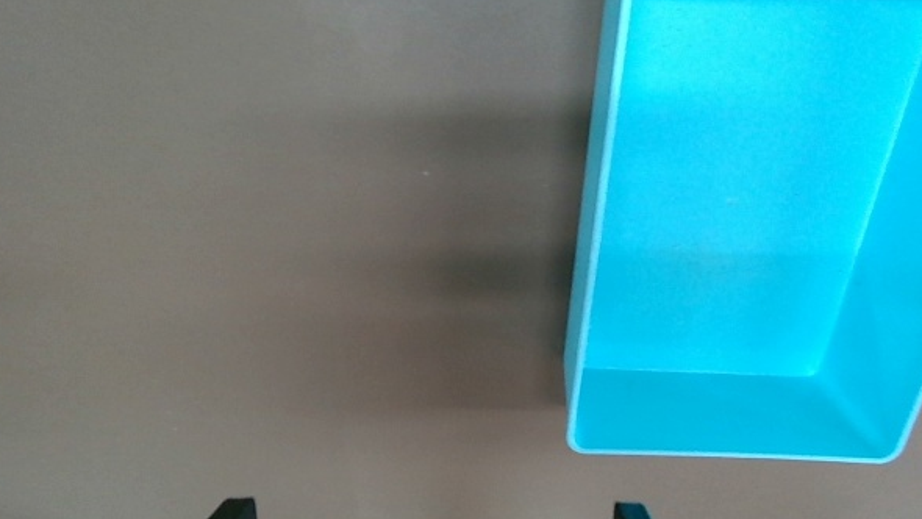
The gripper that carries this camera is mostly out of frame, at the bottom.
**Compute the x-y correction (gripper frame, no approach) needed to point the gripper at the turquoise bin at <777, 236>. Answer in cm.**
Move the gripper 24.2 centimetres right and 7.1 centimetres up.

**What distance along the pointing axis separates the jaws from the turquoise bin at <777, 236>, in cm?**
That'd be 30.7 centimetres.

